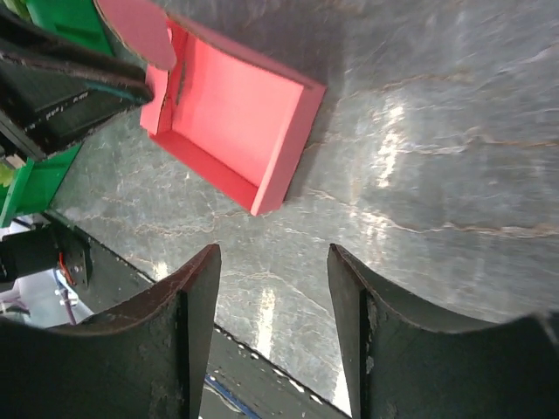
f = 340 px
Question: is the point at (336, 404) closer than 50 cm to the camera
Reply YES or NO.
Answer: YES

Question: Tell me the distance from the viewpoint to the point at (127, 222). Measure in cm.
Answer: ~36.8 cm

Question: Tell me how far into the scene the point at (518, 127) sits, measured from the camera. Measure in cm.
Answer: ~13.7 cm

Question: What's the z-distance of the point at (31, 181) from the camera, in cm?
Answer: ~42.0 cm

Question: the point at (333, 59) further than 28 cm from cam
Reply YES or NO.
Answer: NO

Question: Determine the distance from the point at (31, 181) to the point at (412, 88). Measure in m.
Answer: ~0.453 m

